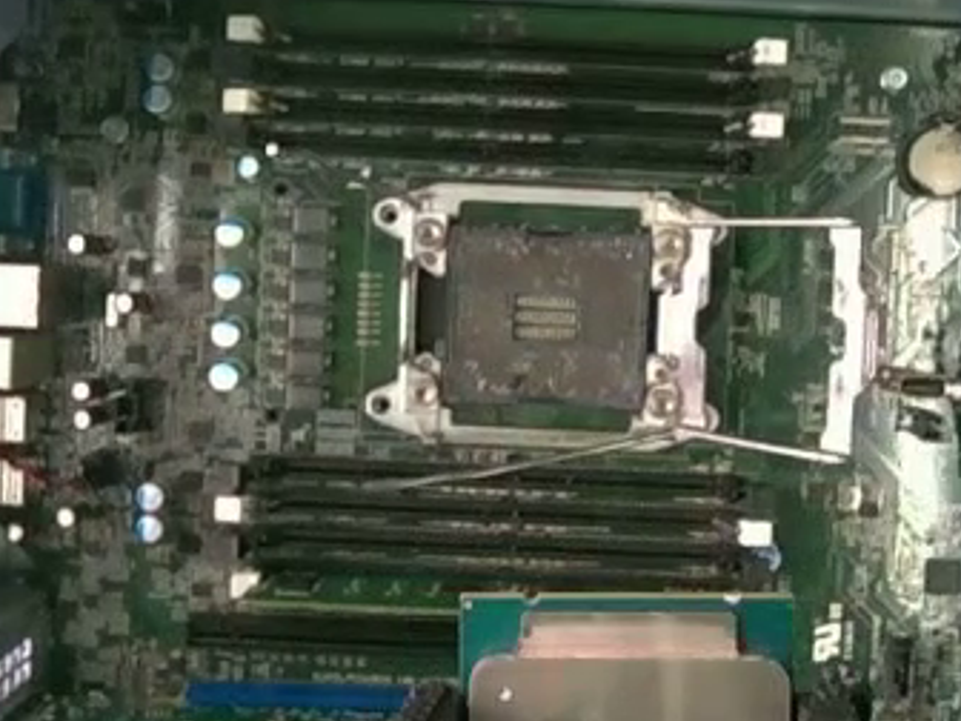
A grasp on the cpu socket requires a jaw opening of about 8.5 cm.
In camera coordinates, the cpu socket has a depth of 33.2 cm.
